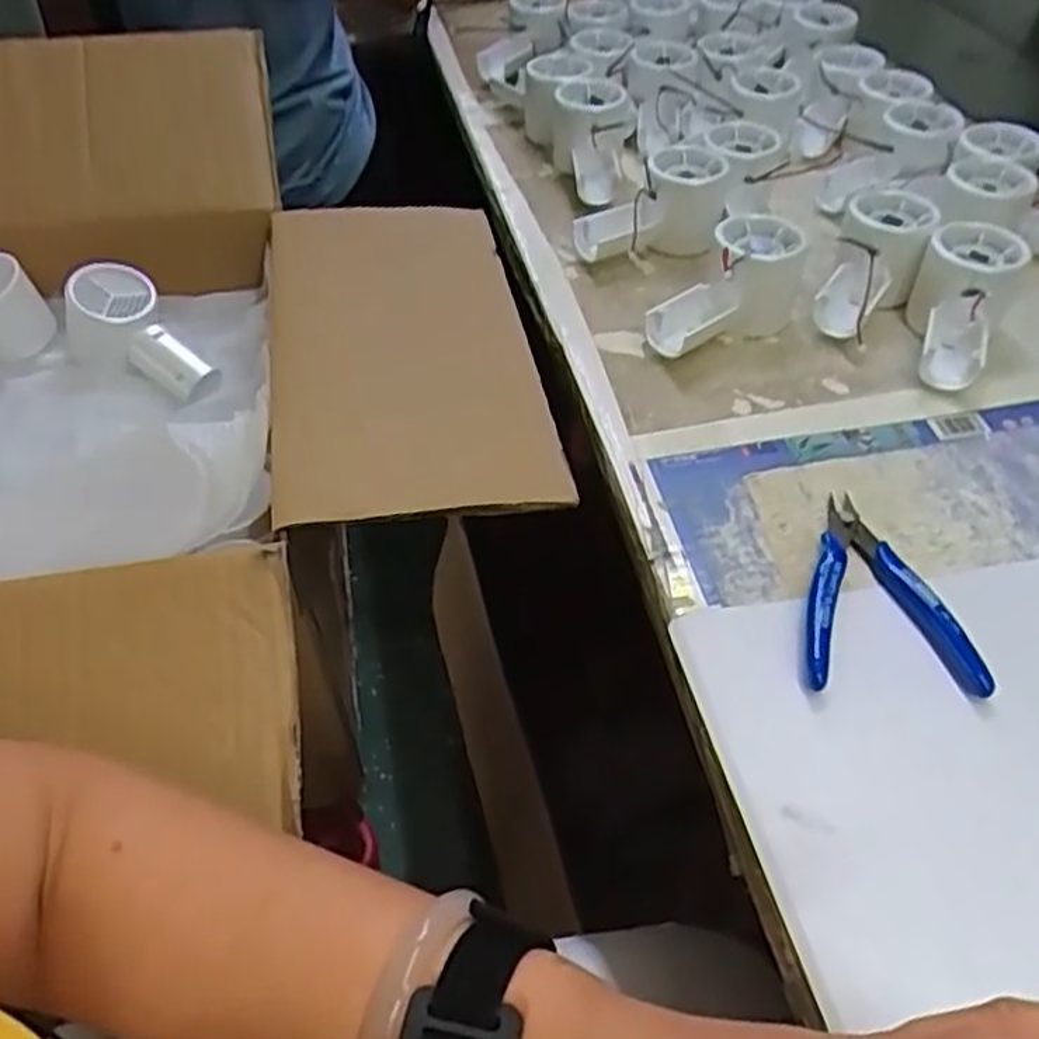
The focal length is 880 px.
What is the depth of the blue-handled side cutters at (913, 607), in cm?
42.1
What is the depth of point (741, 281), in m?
0.53
